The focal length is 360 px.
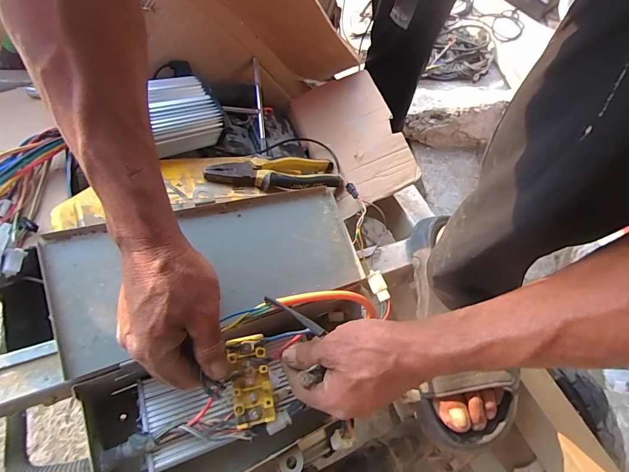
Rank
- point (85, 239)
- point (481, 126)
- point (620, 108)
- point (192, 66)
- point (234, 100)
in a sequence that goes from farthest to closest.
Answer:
point (481, 126), point (234, 100), point (192, 66), point (85, 239), point (620, 108)

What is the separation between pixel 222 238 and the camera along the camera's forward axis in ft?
1.271

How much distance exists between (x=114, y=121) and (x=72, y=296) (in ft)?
0.550

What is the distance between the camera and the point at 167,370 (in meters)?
0.267

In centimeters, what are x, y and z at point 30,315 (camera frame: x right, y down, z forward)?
(-38.2, 10.7, 47.9)

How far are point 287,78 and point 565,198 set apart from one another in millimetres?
527

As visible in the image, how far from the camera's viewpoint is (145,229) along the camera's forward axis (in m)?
0.255

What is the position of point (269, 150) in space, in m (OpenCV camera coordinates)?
(-0.069, -0.130, 0.542)

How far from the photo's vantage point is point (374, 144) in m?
0.543

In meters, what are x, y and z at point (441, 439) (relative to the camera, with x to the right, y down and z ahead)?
(0.136, 0.217, 0.382)

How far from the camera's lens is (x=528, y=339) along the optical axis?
228 millimetres

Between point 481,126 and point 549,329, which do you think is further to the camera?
point 481,126

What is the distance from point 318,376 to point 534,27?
1.240 metres

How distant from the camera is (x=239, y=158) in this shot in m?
0.492

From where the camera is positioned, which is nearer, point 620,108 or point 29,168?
point 620,108

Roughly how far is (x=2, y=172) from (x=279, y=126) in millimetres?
375

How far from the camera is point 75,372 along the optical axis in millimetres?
298

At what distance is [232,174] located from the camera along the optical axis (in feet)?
1.480

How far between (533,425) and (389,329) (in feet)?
0.962

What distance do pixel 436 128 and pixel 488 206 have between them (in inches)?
33.06

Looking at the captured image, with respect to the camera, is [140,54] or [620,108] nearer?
[620,108]

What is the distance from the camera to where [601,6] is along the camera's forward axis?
17.4cm

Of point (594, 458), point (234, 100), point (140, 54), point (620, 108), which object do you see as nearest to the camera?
point (620, 108)
